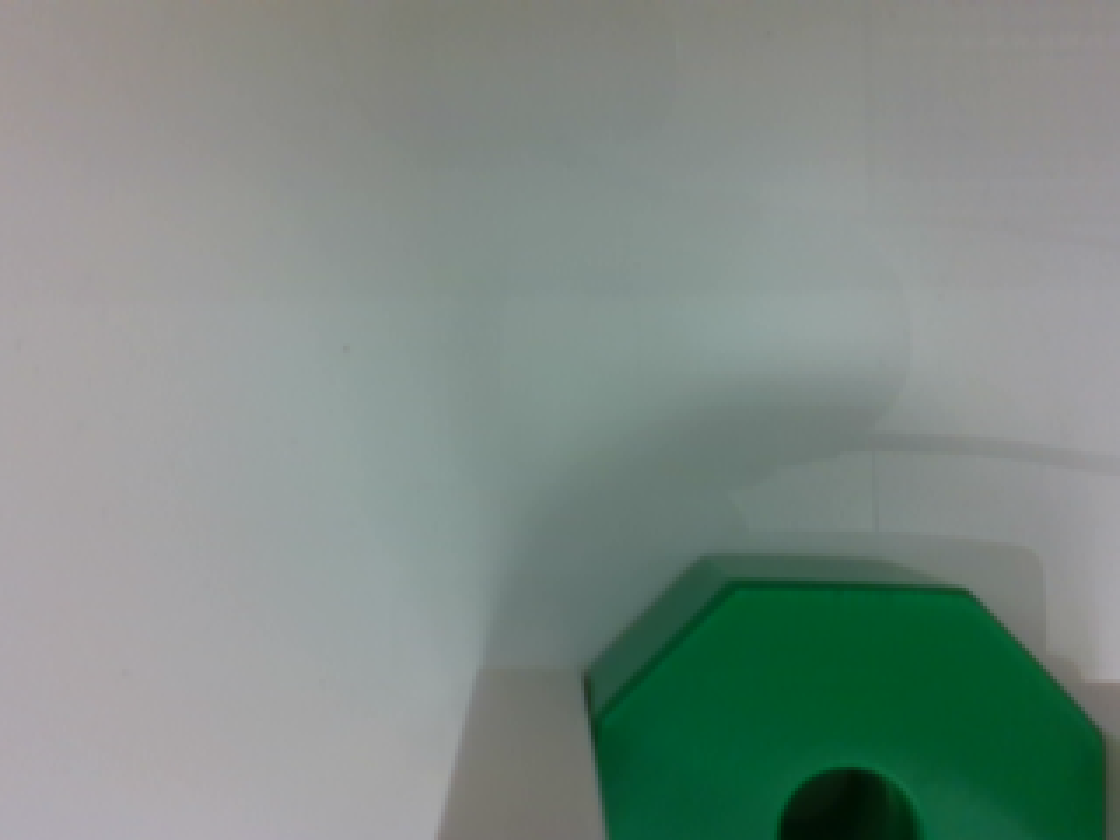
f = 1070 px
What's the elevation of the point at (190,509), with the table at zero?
0.0 centimeters
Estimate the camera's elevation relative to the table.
14.8 centimeters
